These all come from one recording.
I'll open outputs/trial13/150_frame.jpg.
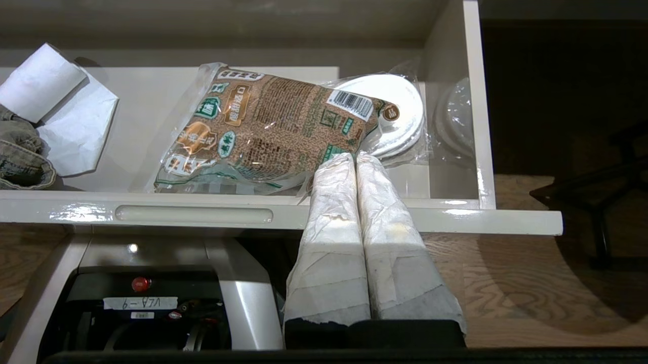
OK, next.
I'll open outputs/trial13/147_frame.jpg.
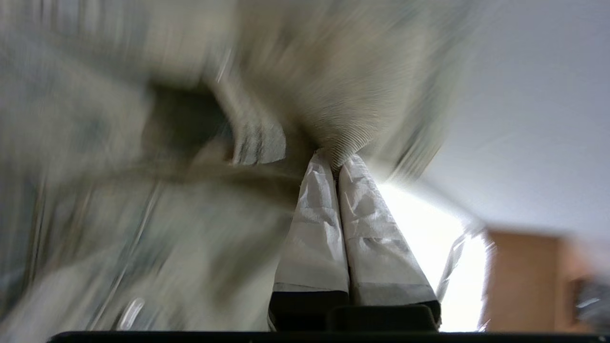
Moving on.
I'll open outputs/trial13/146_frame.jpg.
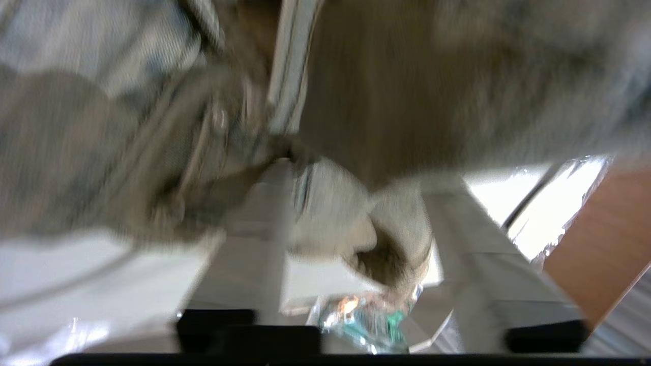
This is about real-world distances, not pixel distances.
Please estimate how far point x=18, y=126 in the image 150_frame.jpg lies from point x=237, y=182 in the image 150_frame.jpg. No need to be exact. Looks like 291 mm.
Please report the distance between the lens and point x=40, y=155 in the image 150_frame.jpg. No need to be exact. 353 mm, roughly.
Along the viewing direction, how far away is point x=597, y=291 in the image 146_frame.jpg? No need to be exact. 526 mm.
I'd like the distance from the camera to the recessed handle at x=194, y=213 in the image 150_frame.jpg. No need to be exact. Roughly 199 mm.
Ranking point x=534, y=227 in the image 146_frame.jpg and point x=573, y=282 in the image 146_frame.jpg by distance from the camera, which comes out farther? It would be point x=573, y=282 in the image 146_frame.jpg.
